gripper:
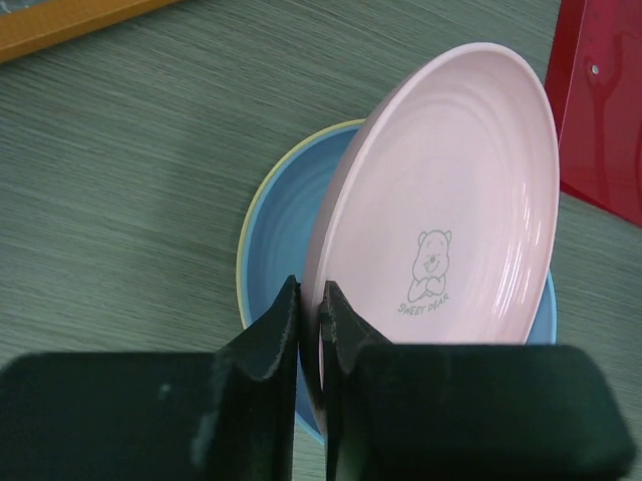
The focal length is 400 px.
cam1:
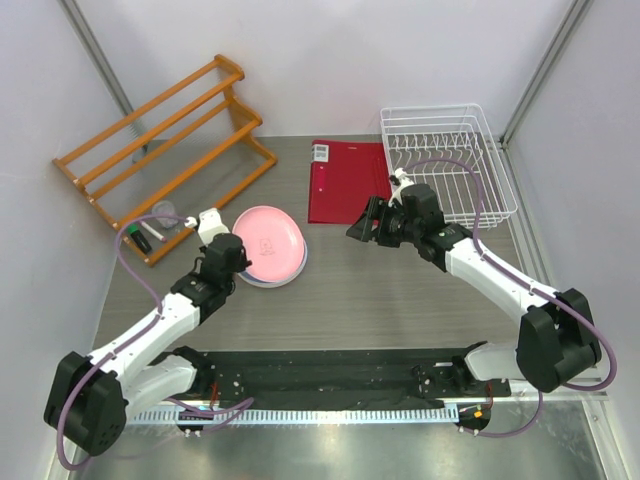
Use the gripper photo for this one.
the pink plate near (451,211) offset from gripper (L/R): 0.069 m right.
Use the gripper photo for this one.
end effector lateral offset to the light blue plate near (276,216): 0.022 m left.
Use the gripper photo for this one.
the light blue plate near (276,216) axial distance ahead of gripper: 0.071 m.
